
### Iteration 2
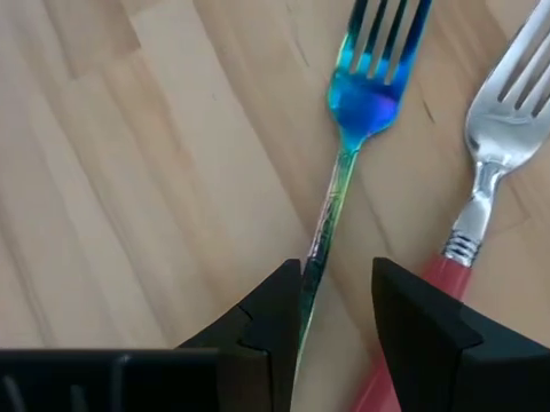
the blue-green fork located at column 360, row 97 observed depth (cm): 11.7

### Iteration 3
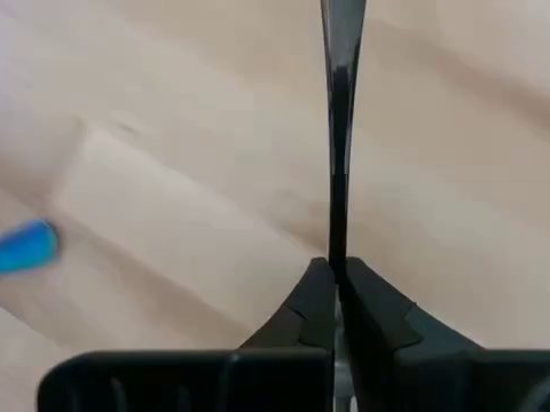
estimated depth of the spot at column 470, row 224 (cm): 13.4
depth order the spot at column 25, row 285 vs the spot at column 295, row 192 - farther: spot at column 25, row 285
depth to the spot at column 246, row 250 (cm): 15.3
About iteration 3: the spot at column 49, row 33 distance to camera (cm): 18.0
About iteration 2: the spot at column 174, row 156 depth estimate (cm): 12.8

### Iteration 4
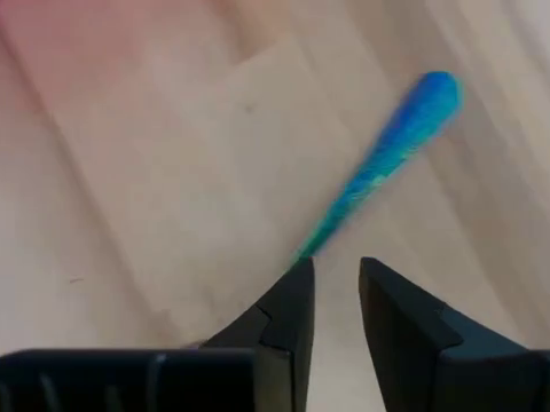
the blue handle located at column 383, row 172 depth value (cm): 12.7
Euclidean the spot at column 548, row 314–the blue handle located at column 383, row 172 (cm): 7.5

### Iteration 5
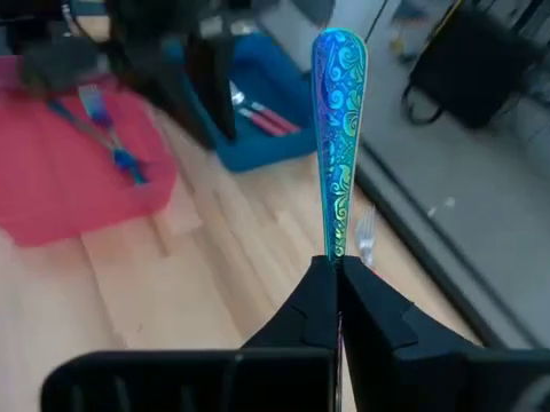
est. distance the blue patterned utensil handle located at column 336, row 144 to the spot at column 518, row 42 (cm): 244.1

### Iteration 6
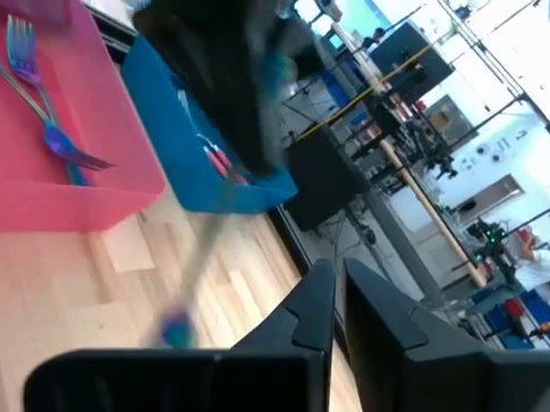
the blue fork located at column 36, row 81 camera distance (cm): 37.5

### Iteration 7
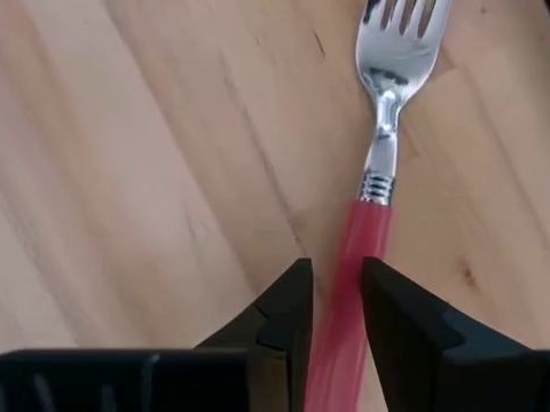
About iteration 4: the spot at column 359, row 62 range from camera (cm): 12.9
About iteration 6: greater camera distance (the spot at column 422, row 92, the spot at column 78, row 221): spot at column 422, row 92
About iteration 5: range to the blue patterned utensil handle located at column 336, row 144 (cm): 10.6
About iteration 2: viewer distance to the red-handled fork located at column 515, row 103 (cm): 11.3
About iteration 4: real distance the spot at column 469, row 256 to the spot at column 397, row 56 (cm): 7.5
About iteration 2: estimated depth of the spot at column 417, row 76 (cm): 12.1
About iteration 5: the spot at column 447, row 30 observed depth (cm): 211.8
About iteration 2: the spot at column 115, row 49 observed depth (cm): 13.3
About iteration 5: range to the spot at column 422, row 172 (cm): 200.5
